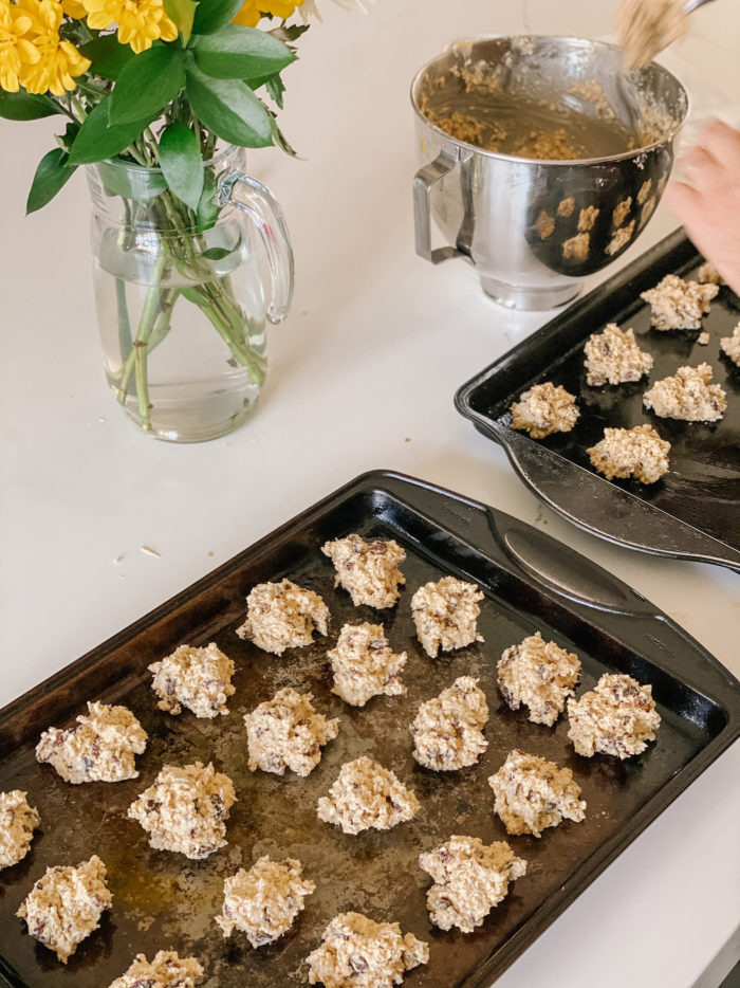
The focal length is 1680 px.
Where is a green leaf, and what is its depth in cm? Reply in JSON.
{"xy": [240, 53], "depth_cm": 97.1}
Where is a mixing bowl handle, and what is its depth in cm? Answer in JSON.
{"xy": [425, 206], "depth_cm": 129.0}
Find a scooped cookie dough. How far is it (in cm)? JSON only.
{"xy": [95, 746], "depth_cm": 102.3}
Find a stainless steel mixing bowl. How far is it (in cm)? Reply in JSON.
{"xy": [536, 195], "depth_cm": 124.5}
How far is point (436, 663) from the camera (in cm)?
109.9
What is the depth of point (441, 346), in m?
1.349
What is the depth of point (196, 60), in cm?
98.2
